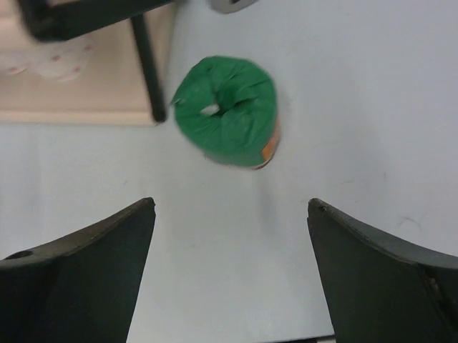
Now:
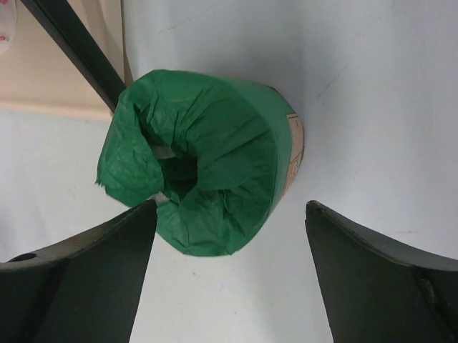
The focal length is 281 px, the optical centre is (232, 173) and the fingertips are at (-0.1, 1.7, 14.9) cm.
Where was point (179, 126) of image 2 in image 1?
[226, 78]
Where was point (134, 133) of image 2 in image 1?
[203, 78]
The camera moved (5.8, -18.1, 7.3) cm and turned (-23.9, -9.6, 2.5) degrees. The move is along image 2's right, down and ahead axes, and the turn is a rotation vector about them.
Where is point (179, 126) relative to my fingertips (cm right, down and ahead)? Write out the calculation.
In image 1: (226, 78)
Lens distortion: small
Without the rotation = (226, 78) rotated by (23.9, 9.6, -2.5) degrees = (271, -88)
Parallax in y = -88 - 126 = -214 px
Pixels from centre = -88 - 173 = -261 px
Depth = (focal length × move down - pixels from centre × move ahead) / parallax = (281 × (-18.1) - (-261) × 7.3) / (-214) = (-5086.1 - (-1905.3)) / (-214) = -3180.8 / (-214) = 14.9 cm
Right of the camera = (x - centre x) × depth / focal length = (179 - 232) × 14.9 / 281 = -2.8 cm
Down from the camera = (y - centre y) × depth / focal length = (126 - 173) × 14.9 / 281 = -2.5 cm
From the fingertips = (right, down, depth) - fingertips = (-2.8, -2.5, 14.9) - (-0.1, 1.7, 14.9) = (-2.7, -4.2, 0.0) cm
Between the fingers? no
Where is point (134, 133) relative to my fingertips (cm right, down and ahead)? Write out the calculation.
In image 1: (203, 78)
Lens distortion: small
Without the rotation = (203, 78) rotated by (23.9, 9.6, -2.5) degrees = (241, -83)
Parallax in y = -83 - 133 = -216 px
Pixels from centre = -83 - 173 = -256 px
Depth = (focal length × move down - pixels from centre × move ahead) / parallax = (281 × (-18.1) - (-256) × 7.3) / (-216) = (-5086.1 - (-1868.8)) / (-216) = -3217.3 / (-216) = 14.9 cm
Right of the camera = (x - centre x) × depth / focal length = (134 - 232) × 14.9 / 281 = -5.2 cm
Down from the camera = (y - centre y) × depth / focal length = (133 - 173) × 14.9 / 281 = -2.1 cm
From the fingertips = (right, down, depth) - fingertips = (-5.2, -2.1, 14.9) - (-0.1, 1.7, 14.9) = (-5.1, -3.8, 0.0) cm
Between the fingers? no
